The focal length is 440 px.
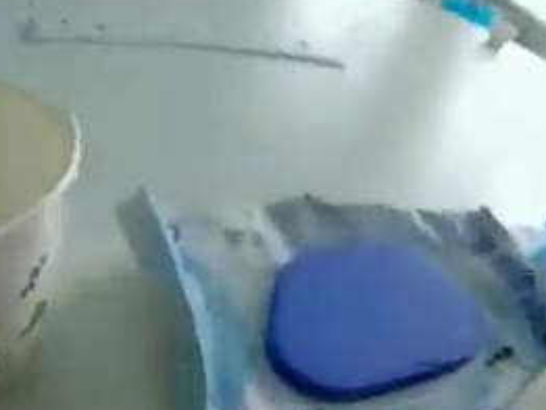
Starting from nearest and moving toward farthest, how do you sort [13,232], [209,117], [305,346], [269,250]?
[13,232] → [305,346] → [269,250] → [209,117]

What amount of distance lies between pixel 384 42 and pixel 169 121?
40.4cm

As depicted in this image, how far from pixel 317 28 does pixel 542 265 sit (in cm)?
37.8

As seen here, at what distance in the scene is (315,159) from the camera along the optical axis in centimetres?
27.4

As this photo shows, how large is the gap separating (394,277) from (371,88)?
0.255 metres

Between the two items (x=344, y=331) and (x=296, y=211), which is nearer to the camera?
(x=344, y=331)

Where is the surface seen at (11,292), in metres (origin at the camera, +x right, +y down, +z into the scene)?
(-0.059, 0.019, 0.087)

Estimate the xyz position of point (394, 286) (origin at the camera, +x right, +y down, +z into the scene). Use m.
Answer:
(0.054, 0.034, 0.188)

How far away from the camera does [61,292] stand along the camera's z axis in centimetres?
15.1

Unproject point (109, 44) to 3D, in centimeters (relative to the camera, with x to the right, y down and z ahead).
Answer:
(-12.2, -12.9, 31.6)

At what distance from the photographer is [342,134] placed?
311mm

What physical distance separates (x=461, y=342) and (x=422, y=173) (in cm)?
15.7

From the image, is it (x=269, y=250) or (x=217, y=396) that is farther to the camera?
(x=269, y=250)

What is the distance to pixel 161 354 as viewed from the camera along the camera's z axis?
0.147 meters

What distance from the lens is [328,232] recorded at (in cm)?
20.2

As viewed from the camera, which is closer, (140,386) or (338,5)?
(140,386)

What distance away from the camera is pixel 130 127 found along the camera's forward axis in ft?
0.787

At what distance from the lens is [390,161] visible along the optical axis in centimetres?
30.7

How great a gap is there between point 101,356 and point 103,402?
17 millimetres

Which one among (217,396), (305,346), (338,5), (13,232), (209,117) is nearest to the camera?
(13,232)

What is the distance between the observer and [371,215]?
225mm

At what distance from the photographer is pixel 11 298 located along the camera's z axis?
0.088 metres

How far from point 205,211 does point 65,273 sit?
0.073 m
